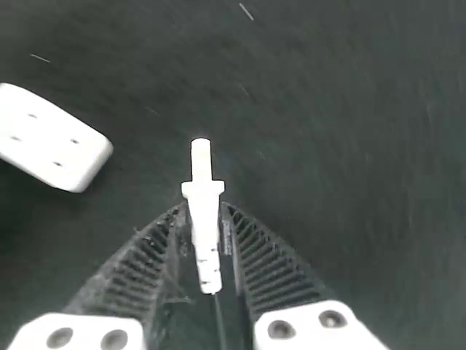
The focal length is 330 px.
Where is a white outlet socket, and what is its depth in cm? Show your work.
Pixel: (51, 150)
Endpoints: (25, 171), (61, 109)
Apparent size = sqrt((61 - 25)^2 + (171 - 109)^2) = 72 px
Actual size ≈ 3.0 cm
Depth = focal length * actual size / apparent size = 330 * 3.0 / 72 = 13.8 cm
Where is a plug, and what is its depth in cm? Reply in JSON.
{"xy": [202, 219], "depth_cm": 12.0}
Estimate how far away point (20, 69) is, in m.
0.160
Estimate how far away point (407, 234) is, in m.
0.201
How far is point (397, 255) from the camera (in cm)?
19.9
